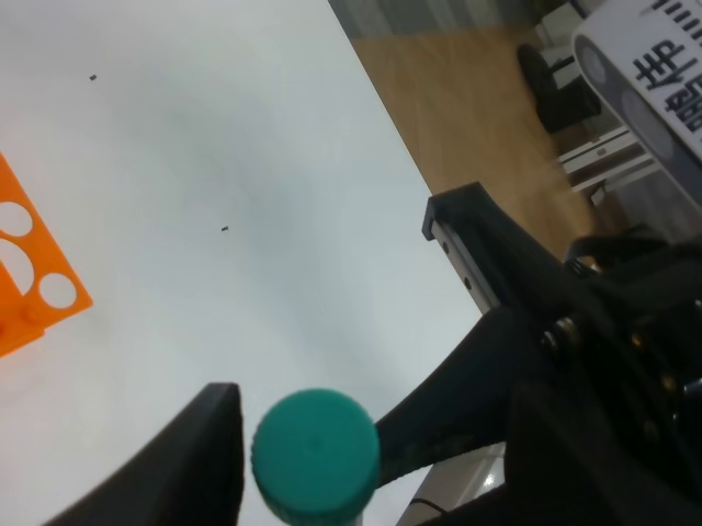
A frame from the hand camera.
What is the Euclidean distance from the gripper fingertips to the cap? A rough figure will do. Reply in plain English.

The distance separating the cap from the fingertips is 2 centimetres.

